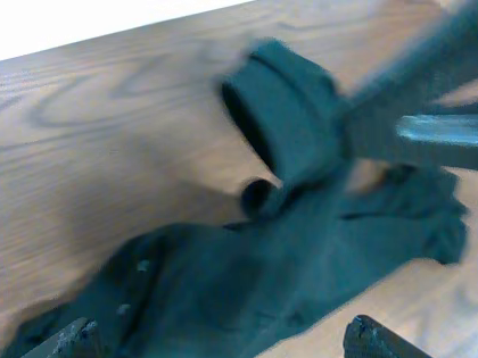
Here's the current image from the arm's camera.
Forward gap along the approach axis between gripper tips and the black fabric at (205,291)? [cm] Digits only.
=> 20.6
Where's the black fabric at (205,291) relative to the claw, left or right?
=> left
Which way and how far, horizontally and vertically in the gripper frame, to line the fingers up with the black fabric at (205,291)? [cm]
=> left by 1.8 / down by 15.4
